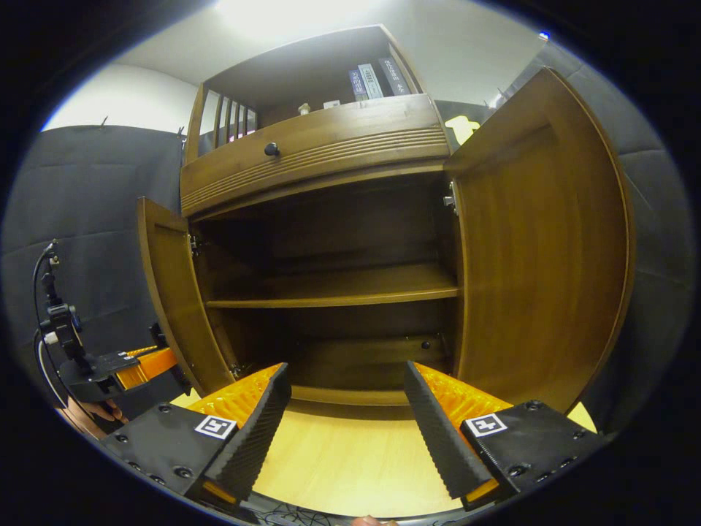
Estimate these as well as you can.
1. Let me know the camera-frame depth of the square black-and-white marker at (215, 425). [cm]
Close to 6 centimeters.
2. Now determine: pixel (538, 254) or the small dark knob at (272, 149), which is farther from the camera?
The small dark knob at (272, 149) is the farther one.
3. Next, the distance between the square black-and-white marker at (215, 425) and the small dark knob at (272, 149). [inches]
About 18 inches apart.
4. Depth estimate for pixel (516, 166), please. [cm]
About 14 centimeters from the camera.
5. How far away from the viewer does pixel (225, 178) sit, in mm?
Somewhere near 421 millimeters.
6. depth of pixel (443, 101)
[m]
Estimated at 1.03 meters.
